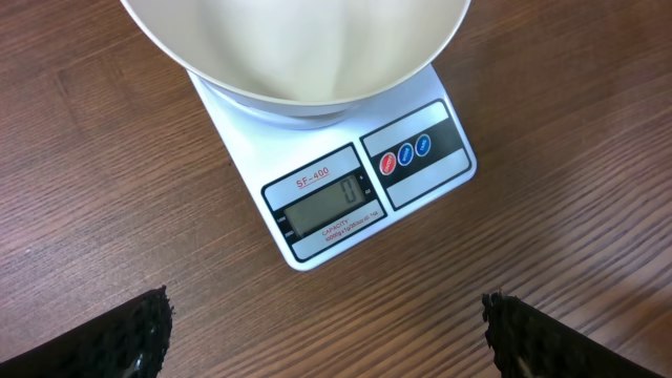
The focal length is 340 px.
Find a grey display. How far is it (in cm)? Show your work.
Position in the image: (339, 197)
Edges: (291, 224), (359, 187)
Apparent size = √((359 − 291)² + (224 − 187)²) = 77 px
Physical size ≈ 5.1 cm
Depth = focal length × physical size ÷ apparent size = 340 × 5.1 ÷ 77 = 22.5 cm
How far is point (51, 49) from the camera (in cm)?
22.4
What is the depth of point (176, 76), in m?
0.235
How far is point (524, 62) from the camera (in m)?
0.278
